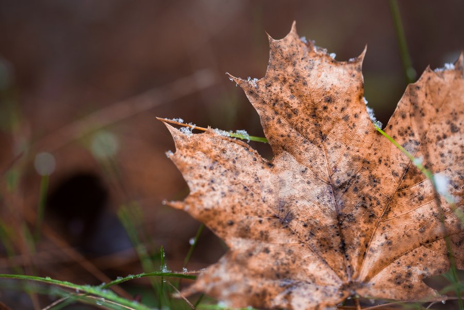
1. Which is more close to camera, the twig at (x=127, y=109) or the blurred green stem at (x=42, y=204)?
The blurred green stem
